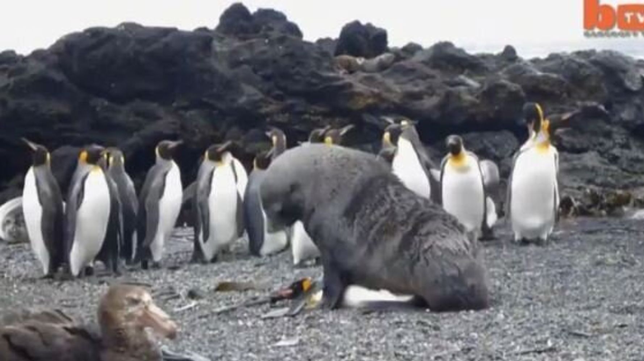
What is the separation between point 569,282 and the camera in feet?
34.0

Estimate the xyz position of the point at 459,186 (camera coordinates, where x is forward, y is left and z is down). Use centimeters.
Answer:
(1375, -137, 6)

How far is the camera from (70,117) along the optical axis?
770 inches

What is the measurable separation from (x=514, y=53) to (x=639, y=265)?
11694 mm

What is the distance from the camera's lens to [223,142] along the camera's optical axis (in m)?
19.5

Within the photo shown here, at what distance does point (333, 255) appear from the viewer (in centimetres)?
918

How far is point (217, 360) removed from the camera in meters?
7.40

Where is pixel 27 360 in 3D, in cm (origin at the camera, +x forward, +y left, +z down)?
(555, 118, 72)

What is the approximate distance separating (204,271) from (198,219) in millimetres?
1475

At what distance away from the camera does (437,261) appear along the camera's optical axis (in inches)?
350

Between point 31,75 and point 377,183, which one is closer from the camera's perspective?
point 377,183

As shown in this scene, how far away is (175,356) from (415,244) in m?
2.76

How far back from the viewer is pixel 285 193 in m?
9.60

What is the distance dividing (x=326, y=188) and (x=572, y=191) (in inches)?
336

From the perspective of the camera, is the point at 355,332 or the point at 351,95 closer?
the point at 355,332

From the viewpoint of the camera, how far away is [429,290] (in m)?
8.91

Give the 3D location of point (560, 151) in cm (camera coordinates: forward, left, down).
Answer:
(1939, -335, -41)

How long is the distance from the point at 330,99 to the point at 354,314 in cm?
1104

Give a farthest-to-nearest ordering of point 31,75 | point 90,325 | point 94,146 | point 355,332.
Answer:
1. point 31,75
2. point 94,146
3. point 355,332
4. point 90,325

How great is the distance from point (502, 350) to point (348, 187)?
2.30 metres

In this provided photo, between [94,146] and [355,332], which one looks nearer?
[355,332]

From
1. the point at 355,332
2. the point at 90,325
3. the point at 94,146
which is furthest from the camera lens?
the point at 94,146

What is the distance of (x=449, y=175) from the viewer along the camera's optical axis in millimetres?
13781
